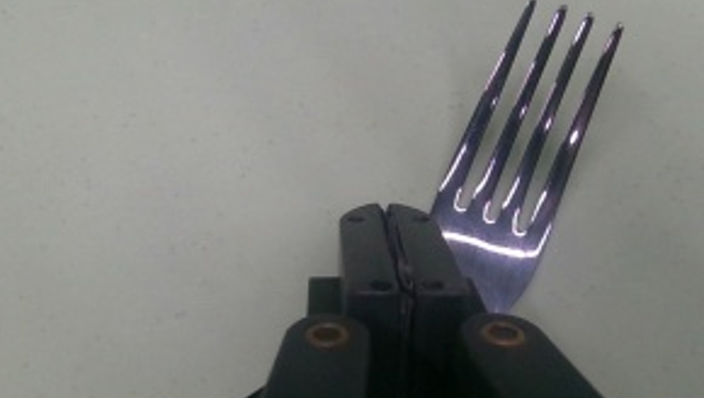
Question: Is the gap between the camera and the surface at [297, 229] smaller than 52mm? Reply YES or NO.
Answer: NO

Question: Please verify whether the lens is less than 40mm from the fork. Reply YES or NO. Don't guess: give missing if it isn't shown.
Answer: NO

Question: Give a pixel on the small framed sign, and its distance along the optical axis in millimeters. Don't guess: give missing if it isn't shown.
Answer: missing

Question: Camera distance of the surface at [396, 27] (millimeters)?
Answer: 128

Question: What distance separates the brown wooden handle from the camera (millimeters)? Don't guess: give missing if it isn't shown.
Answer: missing

